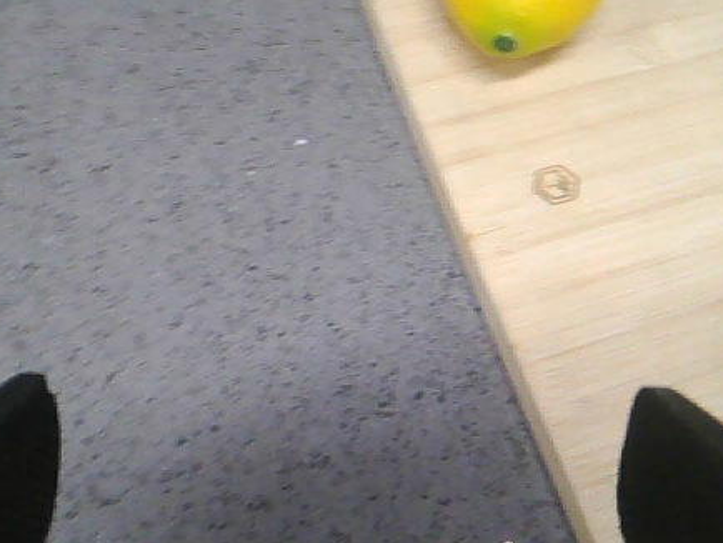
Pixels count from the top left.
I need the distance from the fingertips to the wooden board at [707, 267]. Roughly is fine. Reply in plain English. The wooden board is 22 centimeters away.
